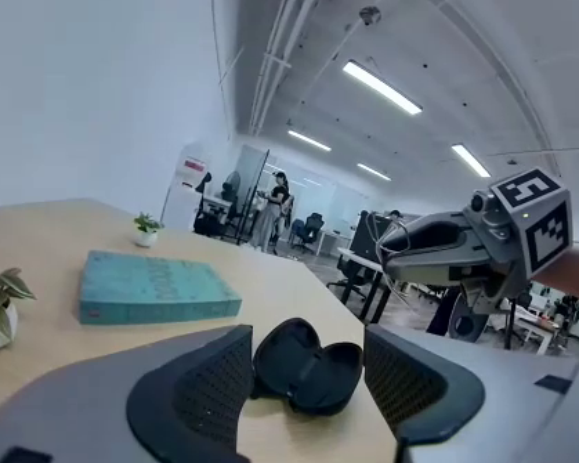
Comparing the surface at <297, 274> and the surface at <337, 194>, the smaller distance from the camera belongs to the surface at <297, 274>.
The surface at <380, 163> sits 5.2m from the camera.
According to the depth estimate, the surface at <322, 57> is 3.0m from the camera.
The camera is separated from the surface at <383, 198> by 5.3m.
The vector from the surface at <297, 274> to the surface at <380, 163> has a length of 5.5m.
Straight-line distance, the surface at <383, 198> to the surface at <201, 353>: 5.9m.
